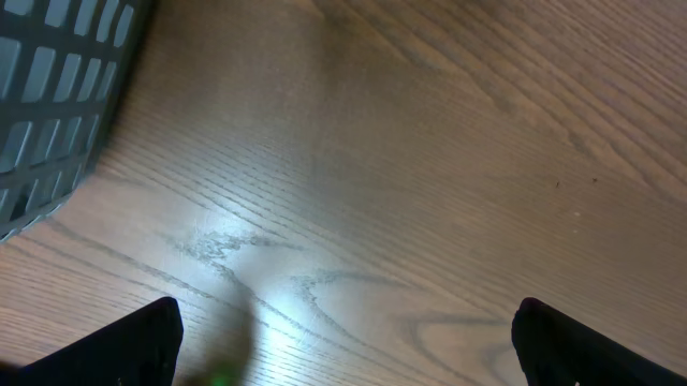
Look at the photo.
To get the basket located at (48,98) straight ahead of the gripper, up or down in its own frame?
Up
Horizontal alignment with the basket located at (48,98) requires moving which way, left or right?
Left
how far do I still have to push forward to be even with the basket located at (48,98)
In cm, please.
9.8 cm
